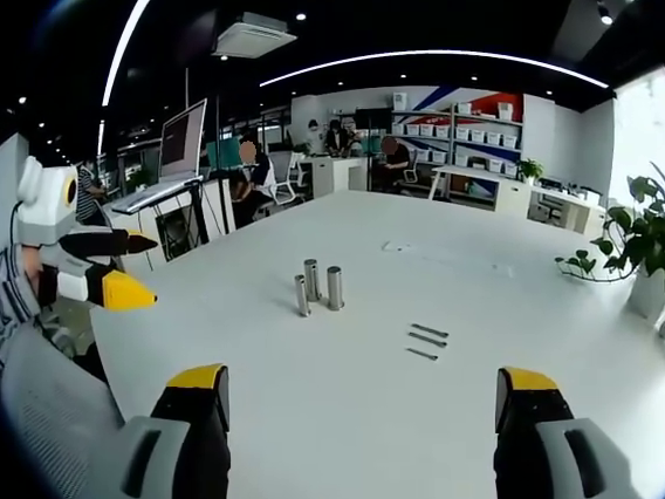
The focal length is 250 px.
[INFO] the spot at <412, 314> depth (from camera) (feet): 1
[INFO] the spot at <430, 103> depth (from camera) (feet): 15
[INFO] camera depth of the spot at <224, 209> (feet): 6
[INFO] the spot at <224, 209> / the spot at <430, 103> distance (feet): 16
